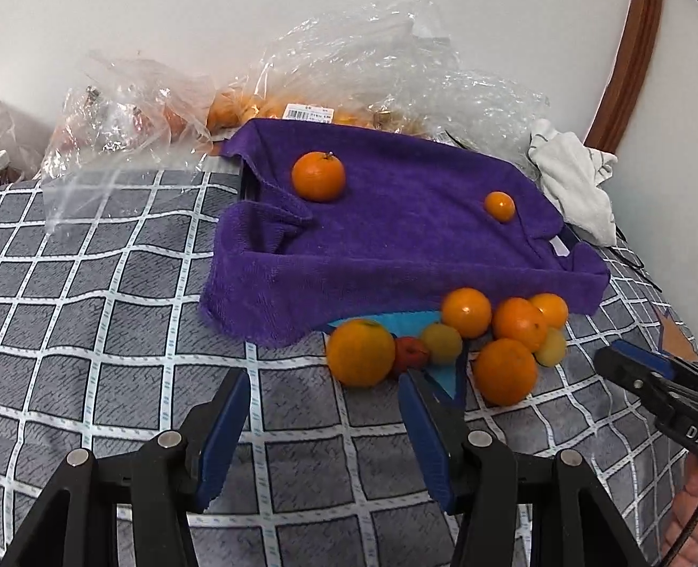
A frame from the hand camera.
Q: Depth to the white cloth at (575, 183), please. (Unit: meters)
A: Roughly 0.361 meters.
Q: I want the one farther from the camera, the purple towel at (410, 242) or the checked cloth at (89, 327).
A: The purple towel.
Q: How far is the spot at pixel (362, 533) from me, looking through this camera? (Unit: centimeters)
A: Roughly 10.9 centimeters.
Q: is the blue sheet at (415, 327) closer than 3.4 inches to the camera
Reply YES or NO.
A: NO.
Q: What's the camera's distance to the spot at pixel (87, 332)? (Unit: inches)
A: Roughly 5.3 inches.
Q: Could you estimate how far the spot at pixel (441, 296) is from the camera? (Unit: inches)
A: Roughly 7.8 inches.
